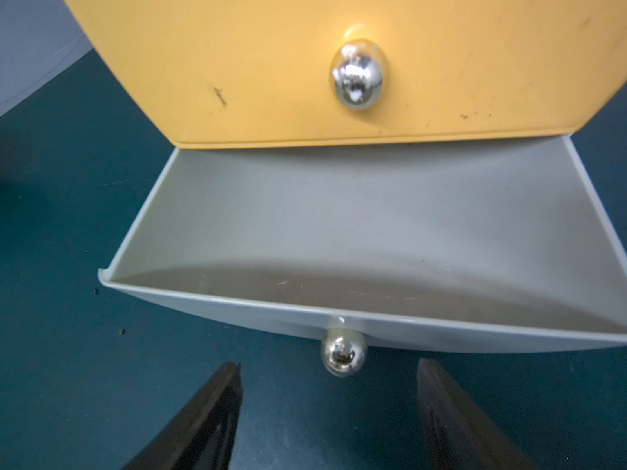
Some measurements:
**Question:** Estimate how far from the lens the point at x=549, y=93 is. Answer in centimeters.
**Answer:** 10.7 cm.

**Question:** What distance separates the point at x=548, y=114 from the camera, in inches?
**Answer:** 4.5 in.

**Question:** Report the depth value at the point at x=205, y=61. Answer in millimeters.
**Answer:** 112 mm.

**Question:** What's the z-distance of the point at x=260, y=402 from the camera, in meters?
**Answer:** 0.177 m.

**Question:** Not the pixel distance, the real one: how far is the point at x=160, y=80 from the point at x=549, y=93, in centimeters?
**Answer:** 17.0 cm.

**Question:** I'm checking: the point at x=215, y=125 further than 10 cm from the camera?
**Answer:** Yes.

